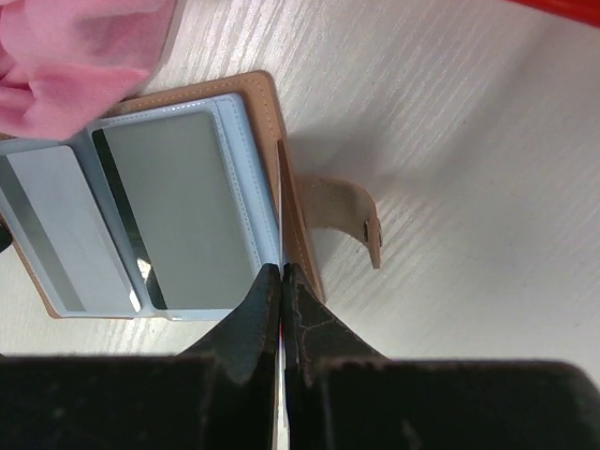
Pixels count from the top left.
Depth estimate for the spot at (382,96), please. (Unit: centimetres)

15.5

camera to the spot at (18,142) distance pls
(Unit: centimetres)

18.9

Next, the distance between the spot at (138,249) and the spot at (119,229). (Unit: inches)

0.5

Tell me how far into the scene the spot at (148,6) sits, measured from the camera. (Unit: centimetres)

13.2

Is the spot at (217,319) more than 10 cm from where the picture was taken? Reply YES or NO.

YES

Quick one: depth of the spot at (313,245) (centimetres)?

18.7

